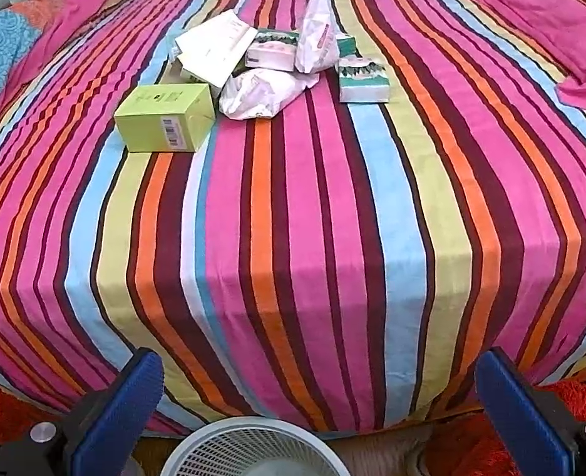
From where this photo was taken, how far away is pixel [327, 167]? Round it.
~32 cm
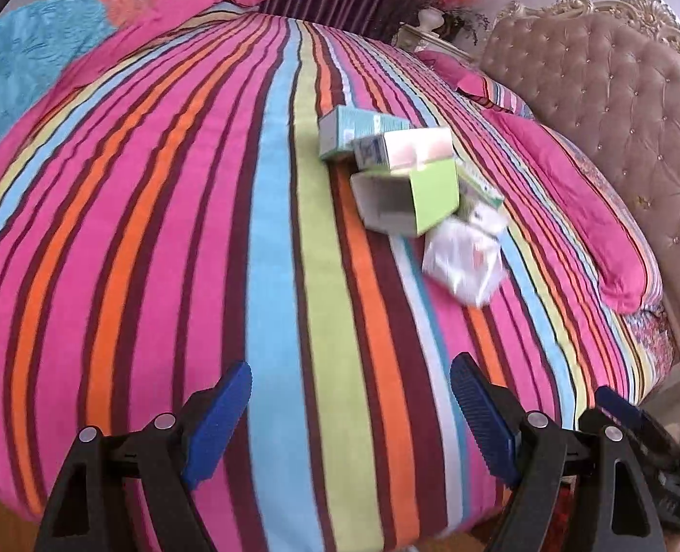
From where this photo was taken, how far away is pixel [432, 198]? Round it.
~22 cm
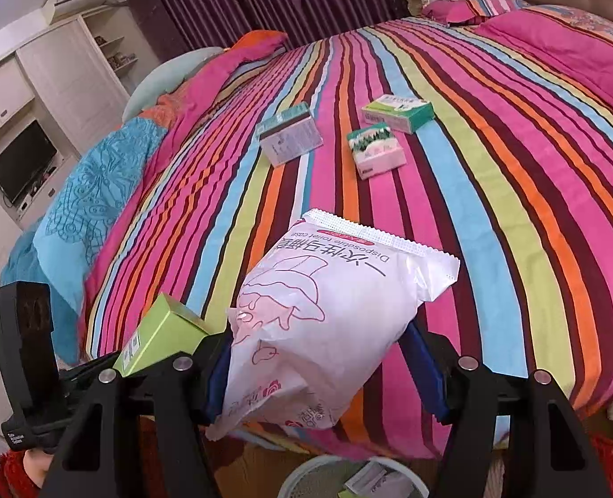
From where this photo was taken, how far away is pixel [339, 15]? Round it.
~186 cm
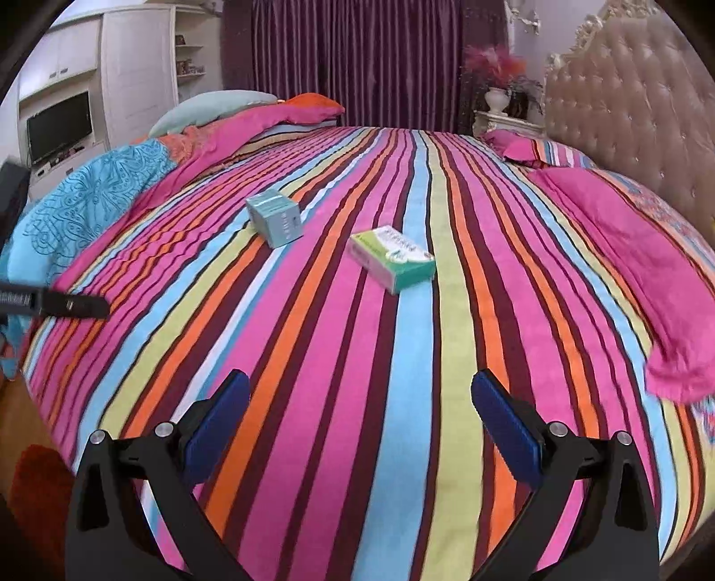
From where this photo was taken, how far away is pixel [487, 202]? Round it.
~45 cm
